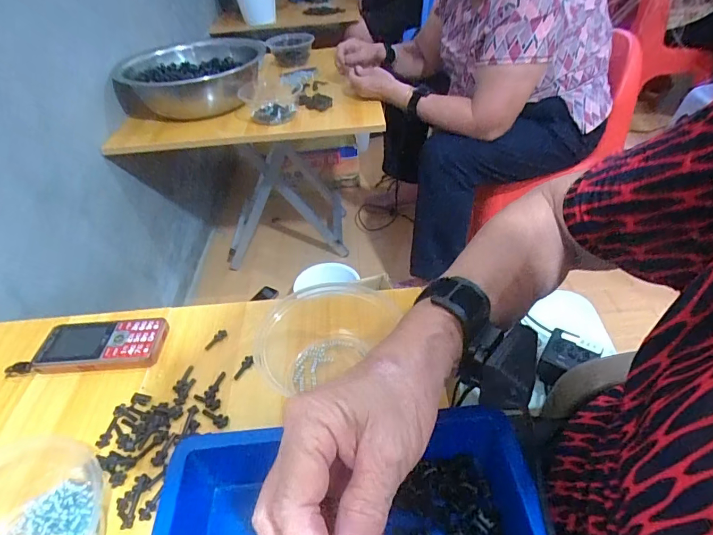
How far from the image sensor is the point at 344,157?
1610mm

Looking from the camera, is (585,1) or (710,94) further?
(710,94)

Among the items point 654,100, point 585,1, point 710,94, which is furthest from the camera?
point 654,100

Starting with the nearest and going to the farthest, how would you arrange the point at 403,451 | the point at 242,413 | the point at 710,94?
1. the point at 403,451
2. the point at 242,413
3. the point at 710,94

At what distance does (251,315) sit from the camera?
49.2 cm

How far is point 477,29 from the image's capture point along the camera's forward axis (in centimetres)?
84.4

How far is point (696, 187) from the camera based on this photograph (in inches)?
9.74

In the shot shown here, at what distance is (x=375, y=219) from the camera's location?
1486 mm

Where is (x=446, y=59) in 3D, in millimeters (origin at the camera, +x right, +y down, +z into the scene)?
(218, -503, 1025)

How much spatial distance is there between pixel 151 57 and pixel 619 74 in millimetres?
1110

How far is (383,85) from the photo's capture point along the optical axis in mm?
961

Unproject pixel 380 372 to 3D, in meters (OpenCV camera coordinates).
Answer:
(0.013, 0.058, 0.233)

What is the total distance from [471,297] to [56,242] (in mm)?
769

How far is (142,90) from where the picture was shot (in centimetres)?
91.2

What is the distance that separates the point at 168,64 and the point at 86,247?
0.539 metres

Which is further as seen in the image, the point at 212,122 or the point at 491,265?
the point at 212,122

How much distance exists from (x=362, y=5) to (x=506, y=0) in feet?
3.970

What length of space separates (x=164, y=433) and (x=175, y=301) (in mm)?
856

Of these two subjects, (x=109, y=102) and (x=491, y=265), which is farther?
(x=109, y=102)

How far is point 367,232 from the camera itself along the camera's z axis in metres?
1.456

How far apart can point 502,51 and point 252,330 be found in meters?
0.690

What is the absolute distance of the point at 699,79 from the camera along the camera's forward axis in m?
1.699

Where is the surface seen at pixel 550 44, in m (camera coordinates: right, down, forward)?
(0.360, -0.413, 0.784)
